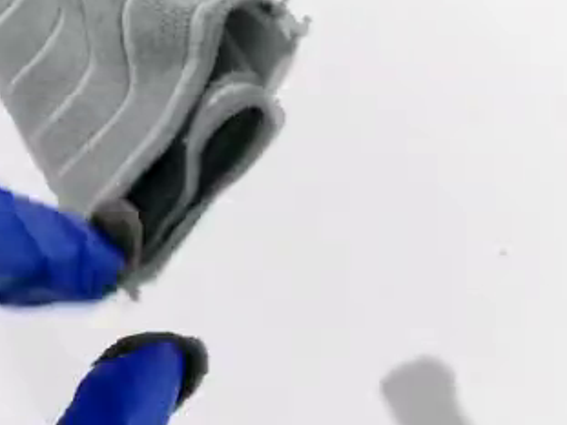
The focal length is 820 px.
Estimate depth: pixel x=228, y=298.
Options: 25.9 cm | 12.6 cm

25.9 cm

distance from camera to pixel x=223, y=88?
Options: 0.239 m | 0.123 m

0.239 m

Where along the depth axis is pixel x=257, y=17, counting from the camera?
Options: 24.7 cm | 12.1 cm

24.7 cm

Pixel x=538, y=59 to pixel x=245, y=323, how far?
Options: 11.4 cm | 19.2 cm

11.4 cm

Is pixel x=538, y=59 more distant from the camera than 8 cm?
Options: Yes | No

Yes

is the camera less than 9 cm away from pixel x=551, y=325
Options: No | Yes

No

